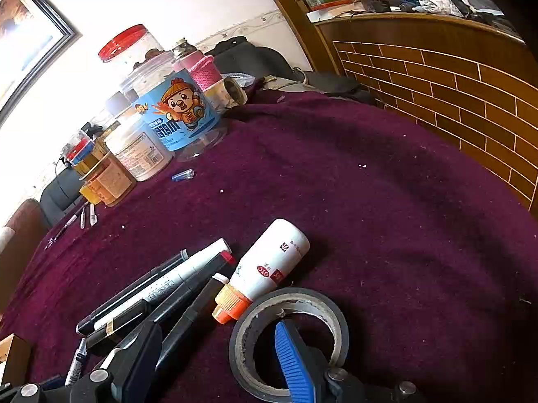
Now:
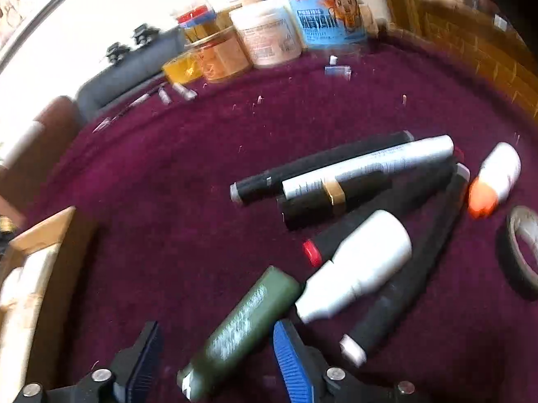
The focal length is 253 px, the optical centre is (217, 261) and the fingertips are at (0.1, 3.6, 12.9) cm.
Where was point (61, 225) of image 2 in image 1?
[8, 347]
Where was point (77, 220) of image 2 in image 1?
[18, 344]
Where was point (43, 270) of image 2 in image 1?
[2, 380]
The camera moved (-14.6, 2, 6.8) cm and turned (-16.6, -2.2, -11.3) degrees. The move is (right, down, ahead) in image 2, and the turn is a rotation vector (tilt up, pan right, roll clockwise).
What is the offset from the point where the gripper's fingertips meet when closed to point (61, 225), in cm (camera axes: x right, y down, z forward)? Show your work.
Match in image 1: (8, 347)
Lens distortion: too large to triangulate
Depth ≈ 24.2 cm
Right of the camera ≈ -17.5 cm
Down from the camera ≈ -4.0 cm
From the fingertips = (right, down, depth) - fingertips = (-17.5, -4.0, 24.2) - (0.1, 3.6, 12.9) = (-17.6, -7.6, 11.3) cm
If I closed now, would that point be between the fingertips? no
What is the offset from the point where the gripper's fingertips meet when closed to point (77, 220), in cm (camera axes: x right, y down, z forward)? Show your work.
Match in image 1: (18, 344)
Lens distortion: too large to triangulate
Depth ≈ 23.1 cm
Right of the camera ≈ -14.5 cm
Down from the camera ≈ -4.2 cm
From the fingertips = (right, down, depth) - fingertips = (-14.5, -4.2, 23.1) - (0.1, 3.6, 12.9) = (-14.6, -7.8, 10.2) cm
If I closed now, would that point be between the fingertips? no
